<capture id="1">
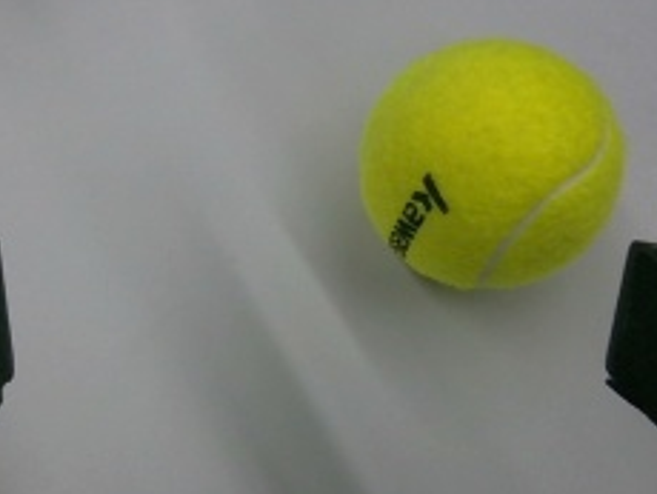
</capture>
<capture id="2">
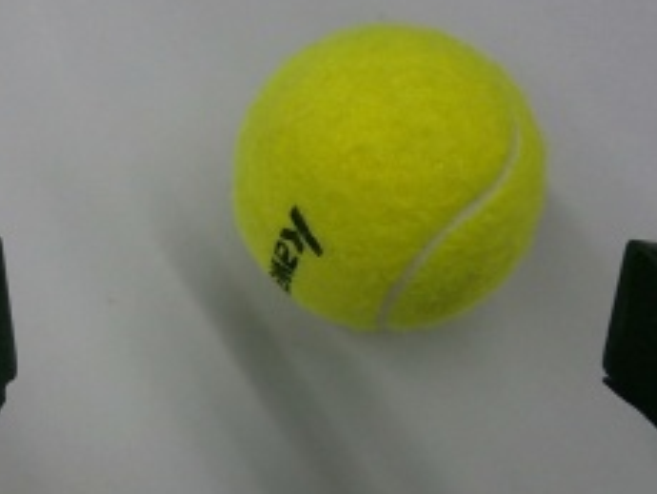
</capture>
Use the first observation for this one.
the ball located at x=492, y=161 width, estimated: 6.0 cm
